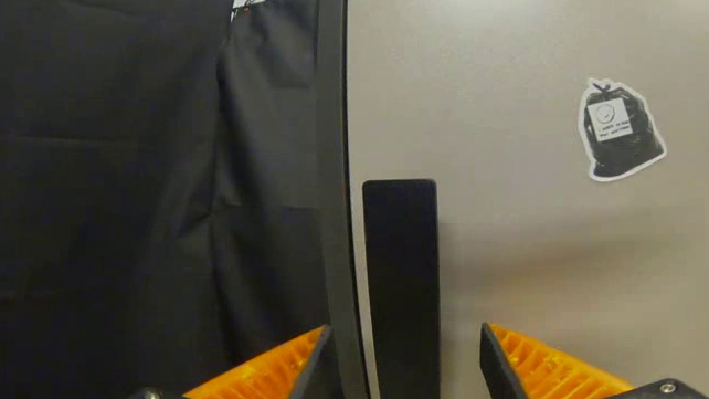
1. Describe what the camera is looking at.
A pale grey panel with a dark edge fills the right side, with a tall black handle-like piece and a sticker of a tied bag on it. Dark fabric with creases hangs on the left. Orange ribbed gripper fingers reach in from the bottom.
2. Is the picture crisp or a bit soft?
A bit soft and grainy
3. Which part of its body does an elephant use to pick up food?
An elephant picks up food with its trunk.
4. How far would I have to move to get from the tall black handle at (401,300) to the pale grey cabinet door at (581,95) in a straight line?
Around 0.129 m.
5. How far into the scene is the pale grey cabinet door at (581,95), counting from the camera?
Around 0.127 m.
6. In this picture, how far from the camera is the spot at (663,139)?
Around 0.113 m.
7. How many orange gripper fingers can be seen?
Two
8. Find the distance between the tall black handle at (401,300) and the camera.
Around 0.150 m.
